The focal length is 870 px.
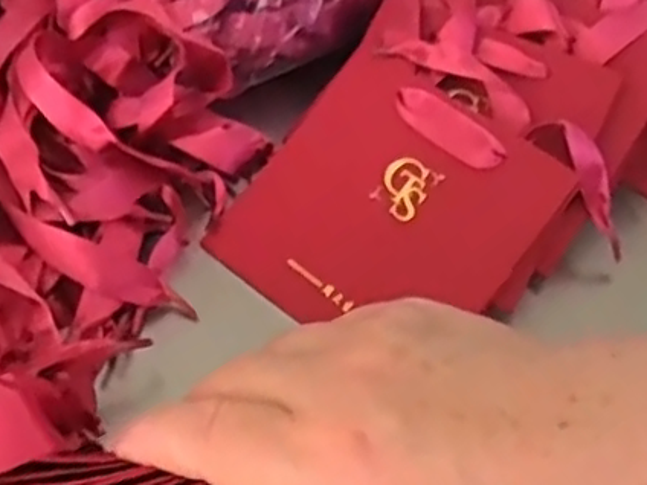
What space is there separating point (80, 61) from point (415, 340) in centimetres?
31.0

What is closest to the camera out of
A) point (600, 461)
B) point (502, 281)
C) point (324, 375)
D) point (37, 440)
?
point (600, 461)

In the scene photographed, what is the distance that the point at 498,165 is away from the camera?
0.431m

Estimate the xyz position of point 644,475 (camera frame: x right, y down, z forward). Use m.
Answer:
(0.078, 0.056, 0.209)

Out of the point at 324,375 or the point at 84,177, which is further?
the point at 84,177

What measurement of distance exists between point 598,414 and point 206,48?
305mm

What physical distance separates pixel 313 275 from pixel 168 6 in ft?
0.552

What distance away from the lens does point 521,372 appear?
0.227 meters

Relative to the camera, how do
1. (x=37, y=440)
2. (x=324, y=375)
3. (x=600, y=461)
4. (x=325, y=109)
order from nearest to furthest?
1. (x=600, y=461)
2. (x=324, y=375)
3. (x=37, y=440)
4. (x=325, y=109)

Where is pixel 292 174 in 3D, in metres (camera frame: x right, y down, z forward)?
(-0.017, -0.036, 0.465)

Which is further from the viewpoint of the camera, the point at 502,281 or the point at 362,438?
the point at 502,281

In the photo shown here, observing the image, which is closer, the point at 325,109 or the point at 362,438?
the point at 362,438

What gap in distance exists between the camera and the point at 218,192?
472 mm

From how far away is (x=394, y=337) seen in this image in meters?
0.238

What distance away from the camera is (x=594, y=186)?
1.439 ft

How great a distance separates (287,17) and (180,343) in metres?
0.192

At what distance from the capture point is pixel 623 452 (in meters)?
0.210

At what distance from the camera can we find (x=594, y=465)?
210 millimetres

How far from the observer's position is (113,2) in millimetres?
508

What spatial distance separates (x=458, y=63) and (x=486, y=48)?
24 millimetres

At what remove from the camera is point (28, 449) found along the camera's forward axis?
0.253 m

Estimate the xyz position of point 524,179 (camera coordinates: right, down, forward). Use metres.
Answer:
(0.099, -0.031, 0.428)

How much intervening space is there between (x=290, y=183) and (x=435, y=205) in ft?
0.261
